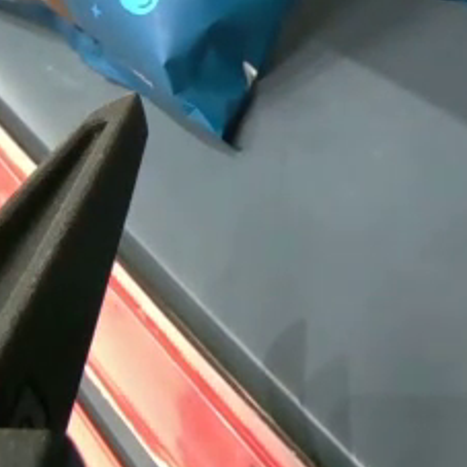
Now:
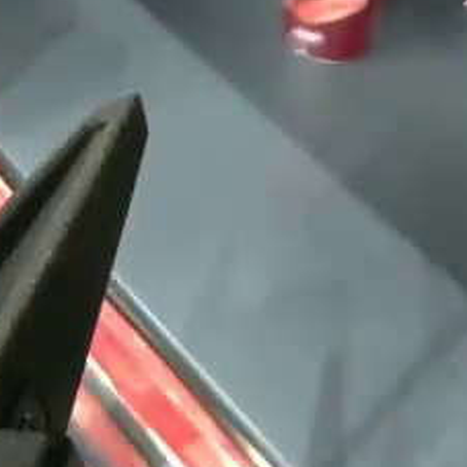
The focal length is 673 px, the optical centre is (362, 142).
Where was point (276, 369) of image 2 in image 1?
out of view
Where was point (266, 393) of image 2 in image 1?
out of view
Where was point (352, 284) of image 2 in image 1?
out of view
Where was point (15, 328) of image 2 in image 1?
on the gripper
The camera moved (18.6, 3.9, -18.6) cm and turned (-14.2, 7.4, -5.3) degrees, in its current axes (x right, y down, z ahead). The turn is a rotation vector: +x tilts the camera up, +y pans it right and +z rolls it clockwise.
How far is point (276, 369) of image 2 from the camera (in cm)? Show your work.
Same point in image 1: out of view, so can't triangulate
Estimated depth ≈ 30.7 cm
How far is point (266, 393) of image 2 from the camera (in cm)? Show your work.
Same point in image 1: out of view, so can't triangulate
Estimated depth ≈ 30.0 cm
